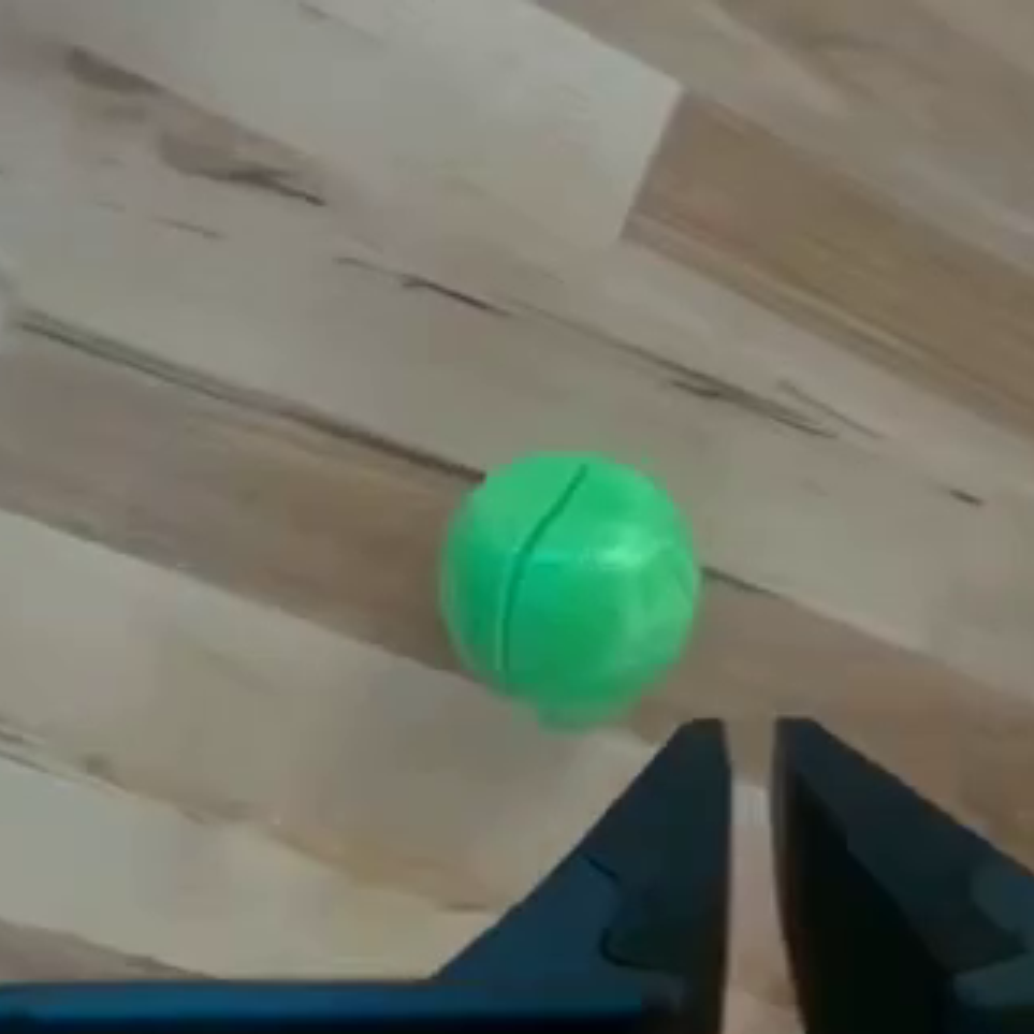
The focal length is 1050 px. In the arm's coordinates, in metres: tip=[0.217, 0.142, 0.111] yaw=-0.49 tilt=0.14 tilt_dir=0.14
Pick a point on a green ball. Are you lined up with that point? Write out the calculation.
Green ball: pixel (571, 587)
Going straight down, the gripper lands at: (658, 570)
Gap right in the picture: about -0.016 m
Gap up in the picture: about -0.003 m
Picture right, in the arm's axes = (cos(yaw), sin(yaw)) = (cos(-0.49), sin(-0.49)) = (0.882, -0.471)
Picture up, in the arm's axes = (-sin(yaw), cos(yaw)) = (0.471, 0.882)
Move = gap right * picture right + gap up * picture up = -0.016 * (0.882, -0.471) + (-0.003) * (0.471, 0.882) = (-0.016, 0.005) m
New position = tip + move = (0.217, 0.142) + (-0.016, 0.005) = (0.201, 0.147) m
Distance to move = sqrt((-0.016)^2 + 0.005^2) = 0.017 m
Lined up (within 0.02 m)? 0.017 < 0.02, so yes
